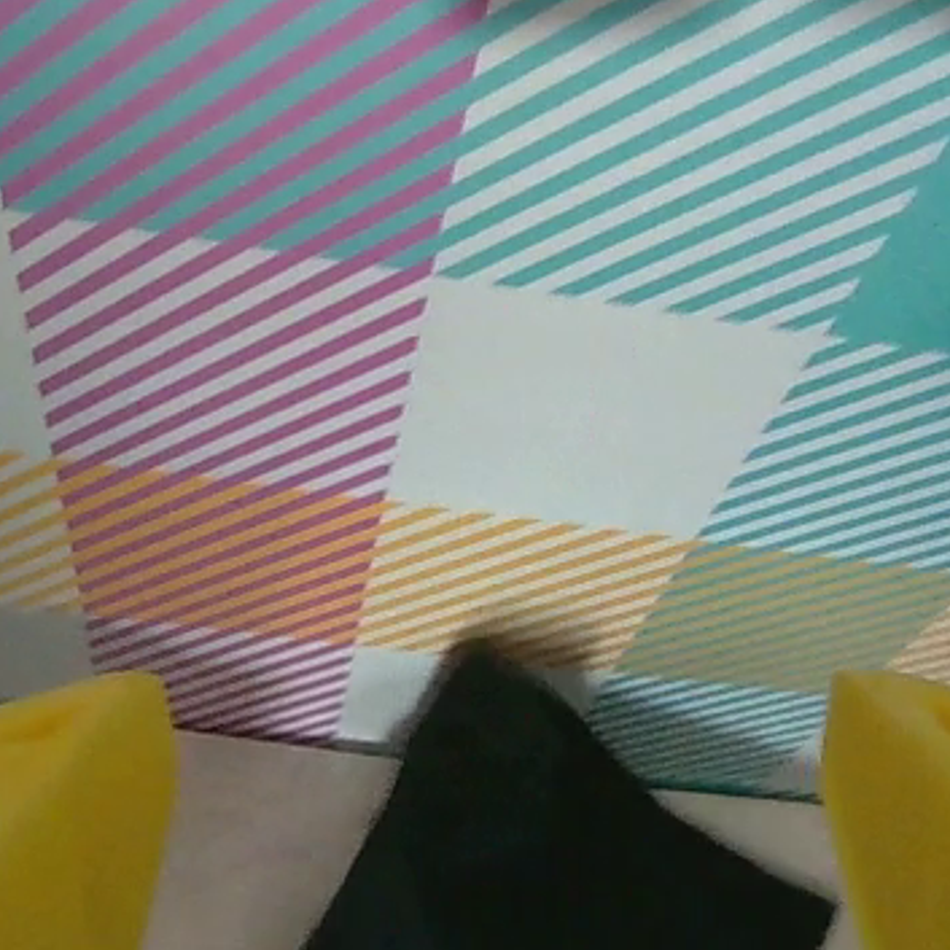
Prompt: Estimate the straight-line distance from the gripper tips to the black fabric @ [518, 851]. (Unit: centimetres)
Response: 29.3 cm

